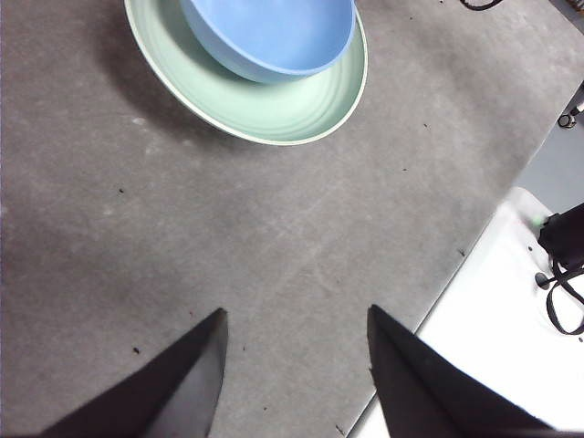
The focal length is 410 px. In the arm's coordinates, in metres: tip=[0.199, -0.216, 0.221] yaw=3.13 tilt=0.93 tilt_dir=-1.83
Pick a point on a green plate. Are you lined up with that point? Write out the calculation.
Green plate: pixel (265, 104)
Where the gripper would land if it went straight down: (209, 402)
Gap right in the picture ≈ 0.020 m
Gap up in the picture ≈ 0.252 m
Picture right, in the arm's axes = (cos(yaw), sin(yaw)) = (cos(3.13), sin(3.13)) = (-1.000, 0.012)
Picture up, in the arm's axes = (-sin(yaw), cos(yaw)) = (-0.012, -1.000)
Move = gap right · picture right + gap up · picture up = 0.020 · (-1.000, 0.012) + 0.252 · (-0.012, -1.000) = (-0.023, -0.252) m
New position = tip + move = (0.199, -0.216) + (-0.023, -0.252) = (0.176, -0.468) m
Length of the move = √((-0.023)² + (-0.252)²) = 0.253 m
Lined up (within 0.02 m)? 0.253 ≥ 0.02, so no
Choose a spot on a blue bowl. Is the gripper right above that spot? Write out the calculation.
Blue bowl: pixel (269, 37)
Where the gripper would land if it went straight down: (209, 402)
Gap right in the picture ≈ 0.013 m
Gap up in the picture ≈ 0.304 m
Picture right, in the arm's axes = (cos(yaw), sin(yaw)) = (cos(3.13), sin(3.13)) = (-1.000, 0.012)
Picture up, in the arm's axes = (-sin(yaw), cos(yaw)) = (-0.012, -1.000)
Move = gap right · picture right + gap up · picture up = 0.013 · (-1.000, 0.012) + 0.304 · (-0.012, -1.000) = (-0.017, -0.304) m
New position = tip + move = (0.199, -0.216) + (-0.017, -0.304) = (0.182, -0.520) m
Length of the move = √((-0.017)² + (-0.304)²) = 0.304 m
Lined up (within 0.02 m)? 0.304 ≥ 0.02, so no
